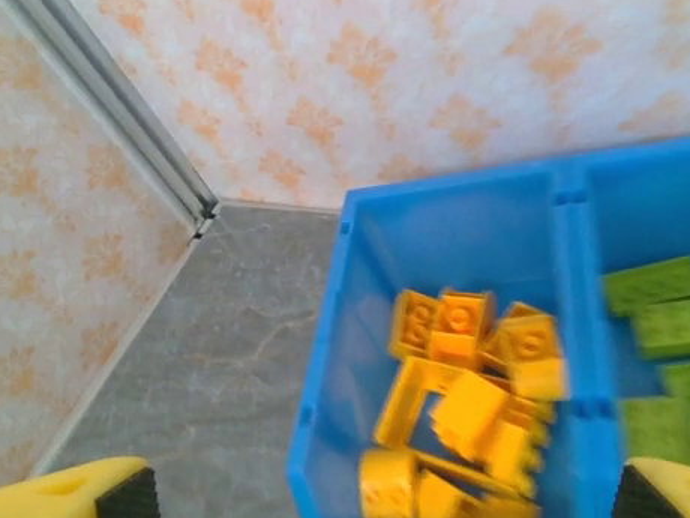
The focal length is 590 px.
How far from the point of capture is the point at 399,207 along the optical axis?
41.7 cm

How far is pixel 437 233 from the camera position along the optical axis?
42.4cm

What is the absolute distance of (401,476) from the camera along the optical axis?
34.5 cm

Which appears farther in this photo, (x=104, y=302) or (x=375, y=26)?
(x=104, y=302)

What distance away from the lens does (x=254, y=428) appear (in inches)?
18.24

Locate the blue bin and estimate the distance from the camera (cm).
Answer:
(326,404), 33.4 cm

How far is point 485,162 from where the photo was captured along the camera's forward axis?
0.468 metres

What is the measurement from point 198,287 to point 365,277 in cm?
23.5

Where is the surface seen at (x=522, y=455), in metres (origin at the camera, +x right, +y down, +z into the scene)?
(0.104, 0.115, 0.336)

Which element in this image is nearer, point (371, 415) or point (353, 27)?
point (371, 415)

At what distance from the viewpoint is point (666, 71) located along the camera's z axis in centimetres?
34.2

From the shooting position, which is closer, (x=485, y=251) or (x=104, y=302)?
(x=485, y=251)

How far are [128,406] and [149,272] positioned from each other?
19.4 centimetres

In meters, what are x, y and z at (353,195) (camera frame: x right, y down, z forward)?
(0.006, -0.045, 0.418)

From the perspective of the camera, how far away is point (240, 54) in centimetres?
49.7

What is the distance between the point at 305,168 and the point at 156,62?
0.167 metres

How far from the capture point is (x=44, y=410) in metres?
0.596

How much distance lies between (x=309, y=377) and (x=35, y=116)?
397 mm
